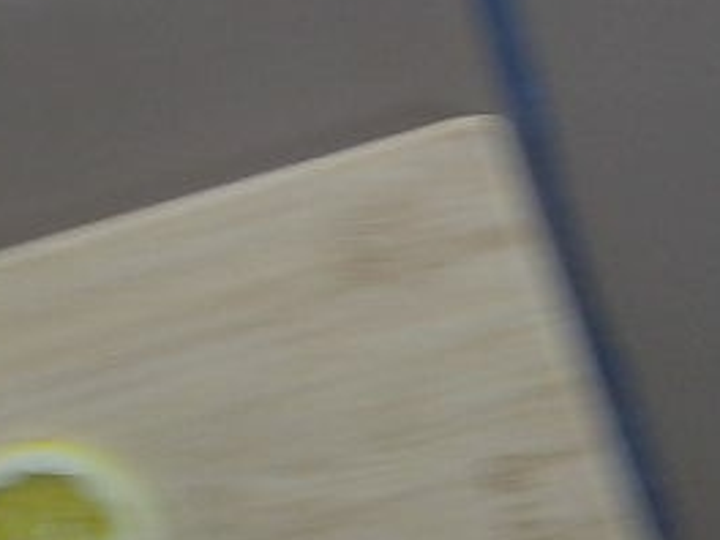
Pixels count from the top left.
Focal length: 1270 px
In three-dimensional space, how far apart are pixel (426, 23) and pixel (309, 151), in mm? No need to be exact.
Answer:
48 mm
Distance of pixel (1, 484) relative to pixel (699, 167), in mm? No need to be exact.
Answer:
208 mm
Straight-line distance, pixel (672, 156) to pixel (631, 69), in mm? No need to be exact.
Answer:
26 mm
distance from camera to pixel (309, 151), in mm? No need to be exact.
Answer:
351 mm
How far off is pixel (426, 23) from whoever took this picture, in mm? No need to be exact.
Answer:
349 mm
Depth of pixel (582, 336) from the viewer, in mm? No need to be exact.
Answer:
355 mm
